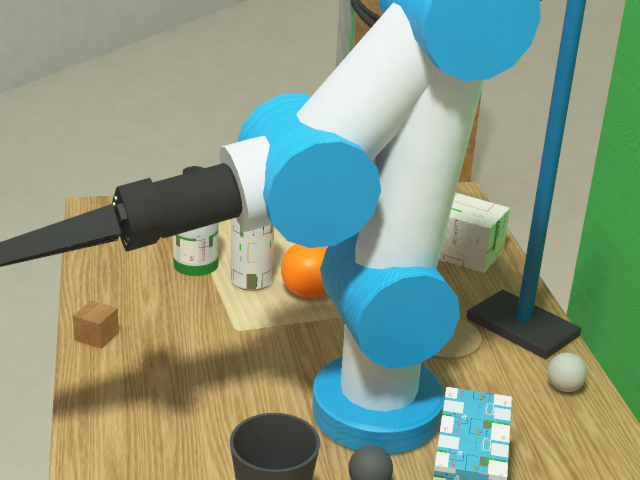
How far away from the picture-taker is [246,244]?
1.300 meters

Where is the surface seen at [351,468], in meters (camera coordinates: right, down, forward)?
(0.030, 0.217, 1.020)

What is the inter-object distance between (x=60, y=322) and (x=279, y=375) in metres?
0.273

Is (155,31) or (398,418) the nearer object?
(398,418)

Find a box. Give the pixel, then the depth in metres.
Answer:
[473,436], 0.987 metres

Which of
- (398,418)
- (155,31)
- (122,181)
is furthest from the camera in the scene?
(155,31)

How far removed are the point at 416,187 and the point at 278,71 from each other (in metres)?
3.461

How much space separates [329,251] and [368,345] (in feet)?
0.376

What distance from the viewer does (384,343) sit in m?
1.019

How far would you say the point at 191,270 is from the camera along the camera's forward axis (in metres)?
1.357

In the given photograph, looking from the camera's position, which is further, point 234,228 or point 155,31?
point 155,31

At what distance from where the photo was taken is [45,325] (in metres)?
2.712

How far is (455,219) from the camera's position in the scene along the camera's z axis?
1.387 meters

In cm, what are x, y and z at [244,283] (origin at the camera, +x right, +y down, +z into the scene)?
(-9.3, 5.4, 132.8)

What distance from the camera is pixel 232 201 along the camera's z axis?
0.946 metres

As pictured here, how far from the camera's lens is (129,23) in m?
4.518

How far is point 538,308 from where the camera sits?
1.303 metres

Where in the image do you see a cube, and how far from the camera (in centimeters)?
(96, 324), 120.0 centimeters

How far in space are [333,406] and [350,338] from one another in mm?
75
